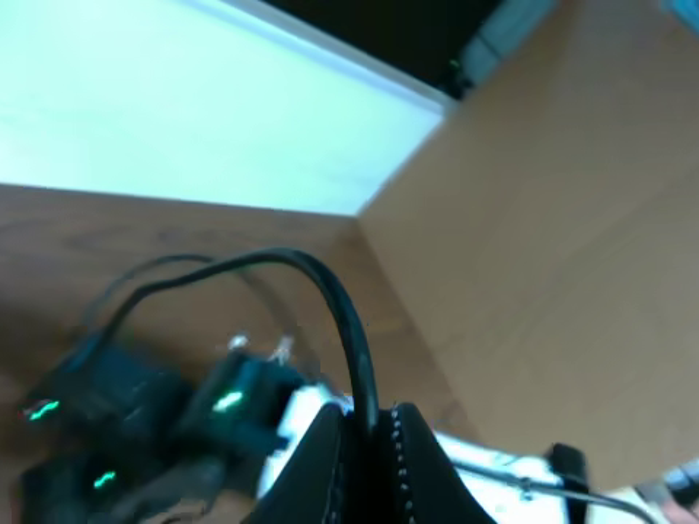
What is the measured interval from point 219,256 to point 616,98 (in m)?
0.766

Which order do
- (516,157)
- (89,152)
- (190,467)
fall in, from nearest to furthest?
(190,467)
(89,152)
(516,157)

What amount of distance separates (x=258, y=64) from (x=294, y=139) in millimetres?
194

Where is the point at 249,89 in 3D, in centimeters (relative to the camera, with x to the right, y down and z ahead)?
(-15.6, -27.1, 74.9)

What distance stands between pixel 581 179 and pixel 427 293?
0.413 meters

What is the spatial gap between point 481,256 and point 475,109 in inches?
12.43

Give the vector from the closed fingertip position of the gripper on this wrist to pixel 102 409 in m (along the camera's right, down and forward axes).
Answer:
(-0.152, 0.056, 0.196)

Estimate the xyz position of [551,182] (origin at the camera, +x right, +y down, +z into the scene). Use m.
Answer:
(0.391, -0.154, 0.899)

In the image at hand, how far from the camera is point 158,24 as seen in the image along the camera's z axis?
23.40 inches

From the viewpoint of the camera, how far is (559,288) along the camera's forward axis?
2.939 ft

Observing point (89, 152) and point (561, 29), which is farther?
point (561, 29)

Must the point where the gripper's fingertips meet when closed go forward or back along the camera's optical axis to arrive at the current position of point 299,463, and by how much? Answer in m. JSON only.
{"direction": "back", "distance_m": 0.027}

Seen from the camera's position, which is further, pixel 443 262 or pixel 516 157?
pixel 443 262

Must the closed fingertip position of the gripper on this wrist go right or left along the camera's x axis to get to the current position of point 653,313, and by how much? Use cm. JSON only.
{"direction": "right", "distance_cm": 52.2}

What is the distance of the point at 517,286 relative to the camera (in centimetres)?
95.2

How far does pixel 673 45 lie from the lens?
0.751 metres

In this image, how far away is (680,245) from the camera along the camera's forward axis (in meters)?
0.759

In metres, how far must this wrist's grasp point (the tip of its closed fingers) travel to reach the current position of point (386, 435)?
0.012

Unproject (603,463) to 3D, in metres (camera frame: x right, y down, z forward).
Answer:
(0.472, 0.375, 0.851)

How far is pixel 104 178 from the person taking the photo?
2.507ft

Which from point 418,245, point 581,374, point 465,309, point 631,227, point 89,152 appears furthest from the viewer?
point 418,245

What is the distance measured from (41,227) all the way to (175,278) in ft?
0.642

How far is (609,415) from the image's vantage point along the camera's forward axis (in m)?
0.843

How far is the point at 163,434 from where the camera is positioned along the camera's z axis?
0.307 meters

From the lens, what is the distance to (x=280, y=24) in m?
0.696

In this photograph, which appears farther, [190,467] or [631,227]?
[631,227]

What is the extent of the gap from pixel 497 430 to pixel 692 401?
369mm
